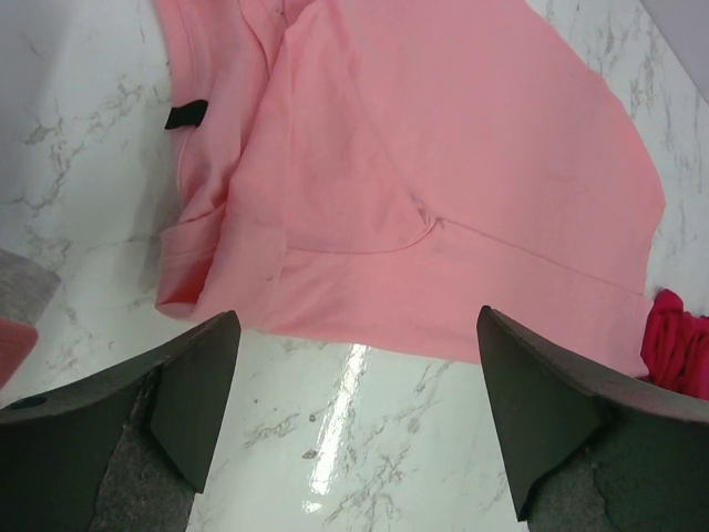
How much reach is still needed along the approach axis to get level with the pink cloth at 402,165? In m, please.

0.19m.

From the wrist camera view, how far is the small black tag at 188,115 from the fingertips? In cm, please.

16cm.

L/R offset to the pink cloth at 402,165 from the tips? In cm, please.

3cm to the right.

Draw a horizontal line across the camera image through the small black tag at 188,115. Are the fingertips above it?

No.

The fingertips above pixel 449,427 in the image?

Yes.

